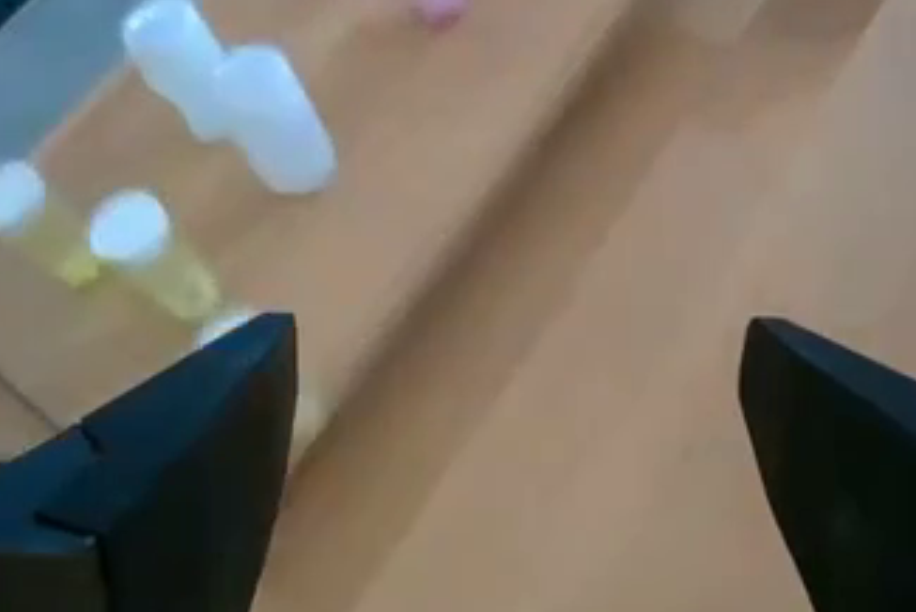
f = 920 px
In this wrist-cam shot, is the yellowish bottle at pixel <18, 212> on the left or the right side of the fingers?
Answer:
left
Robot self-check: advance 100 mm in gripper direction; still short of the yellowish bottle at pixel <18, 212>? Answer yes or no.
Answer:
yes
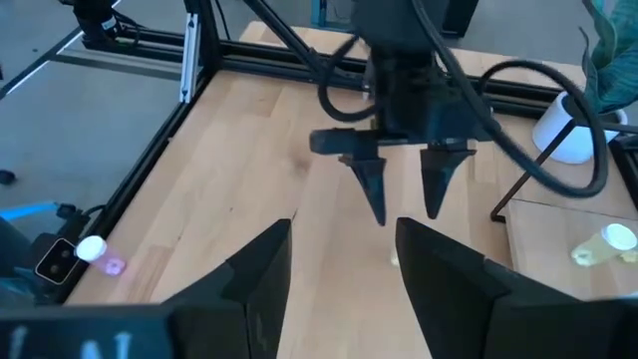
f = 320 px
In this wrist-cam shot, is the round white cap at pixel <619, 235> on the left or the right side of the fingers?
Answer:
right
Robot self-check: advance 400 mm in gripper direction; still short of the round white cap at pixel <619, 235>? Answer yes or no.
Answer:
no
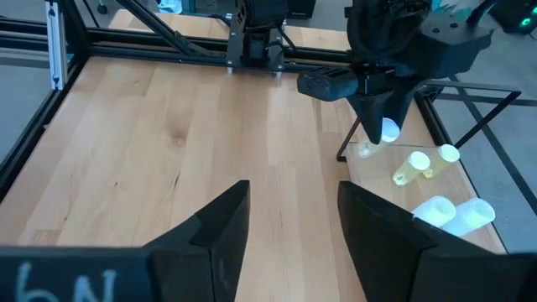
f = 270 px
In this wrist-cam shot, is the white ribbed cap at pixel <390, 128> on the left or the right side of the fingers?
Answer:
right
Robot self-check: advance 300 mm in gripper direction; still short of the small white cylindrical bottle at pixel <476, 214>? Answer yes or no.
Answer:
no
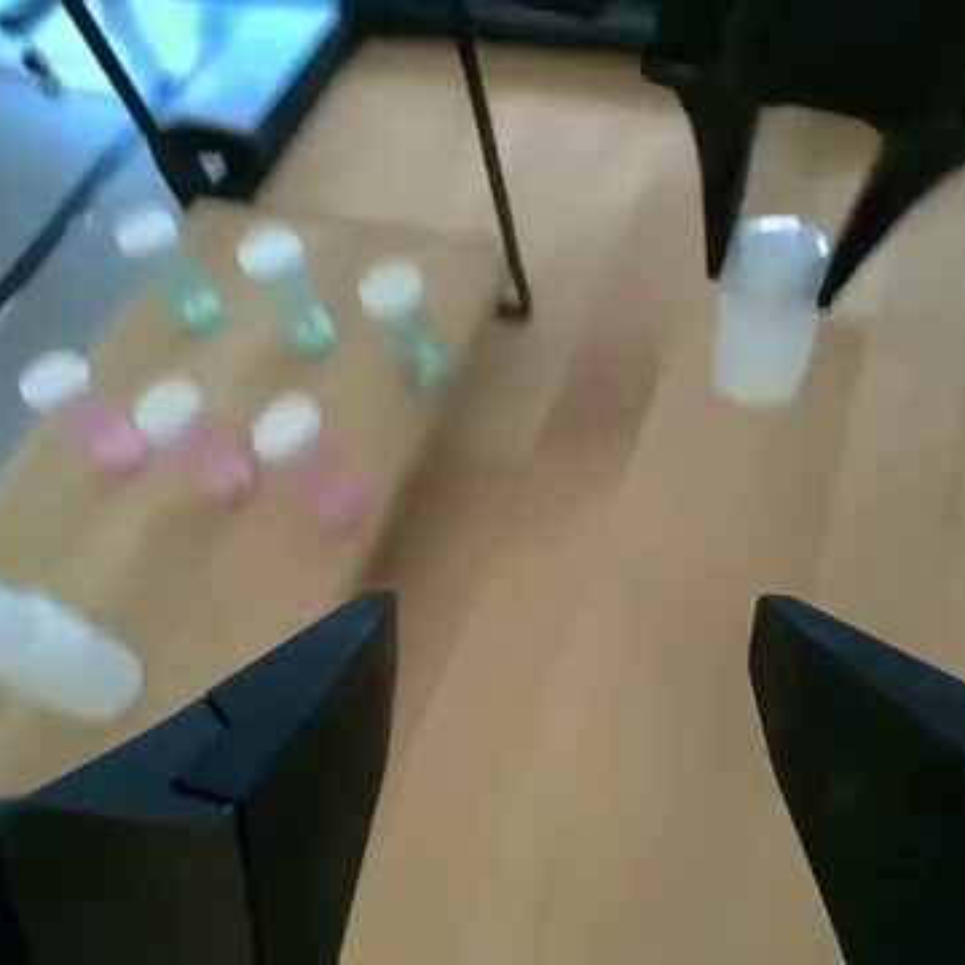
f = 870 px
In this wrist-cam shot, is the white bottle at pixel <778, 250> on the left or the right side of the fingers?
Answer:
right
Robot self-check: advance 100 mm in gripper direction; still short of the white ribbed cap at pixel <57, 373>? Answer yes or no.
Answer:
yes
